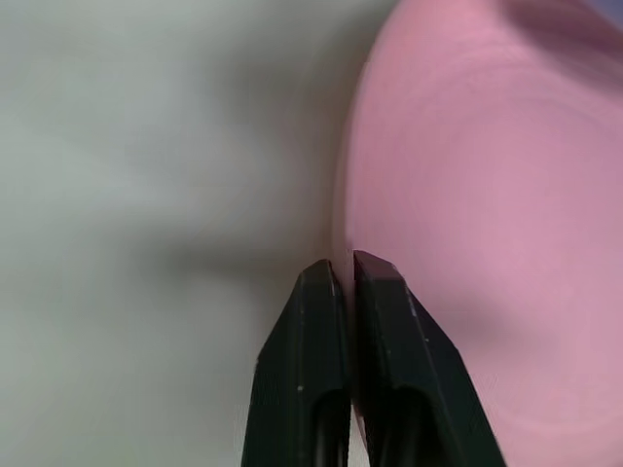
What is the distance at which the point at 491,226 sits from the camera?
0.121 m

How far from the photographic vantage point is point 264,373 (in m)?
0.063

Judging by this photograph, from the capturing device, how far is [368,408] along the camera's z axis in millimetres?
68

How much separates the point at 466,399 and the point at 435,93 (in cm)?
9.4

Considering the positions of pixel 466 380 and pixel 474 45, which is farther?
pixel 474 45

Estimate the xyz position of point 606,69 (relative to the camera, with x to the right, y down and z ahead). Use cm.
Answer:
(11.4, -6.1, 14.3)

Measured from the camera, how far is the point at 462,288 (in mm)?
113

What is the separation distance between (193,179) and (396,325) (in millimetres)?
68

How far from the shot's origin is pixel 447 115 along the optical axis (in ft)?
0.397

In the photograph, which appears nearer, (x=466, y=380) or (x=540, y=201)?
(x=466, y=380)

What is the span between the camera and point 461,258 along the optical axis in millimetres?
115

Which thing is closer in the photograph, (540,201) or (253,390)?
(253,390)

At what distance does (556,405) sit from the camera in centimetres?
12.0

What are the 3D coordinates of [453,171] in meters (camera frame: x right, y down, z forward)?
(0.046, -0.019, 0.119)

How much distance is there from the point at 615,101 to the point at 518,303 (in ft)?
0.310

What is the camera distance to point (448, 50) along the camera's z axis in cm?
12.0

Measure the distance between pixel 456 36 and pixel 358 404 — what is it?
0.113 metres

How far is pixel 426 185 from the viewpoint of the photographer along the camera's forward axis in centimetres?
11.5

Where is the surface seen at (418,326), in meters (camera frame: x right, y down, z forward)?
(0.020, 0.017, 0.067)

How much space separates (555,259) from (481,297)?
3.5cm

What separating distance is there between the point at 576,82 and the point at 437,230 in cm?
8.8
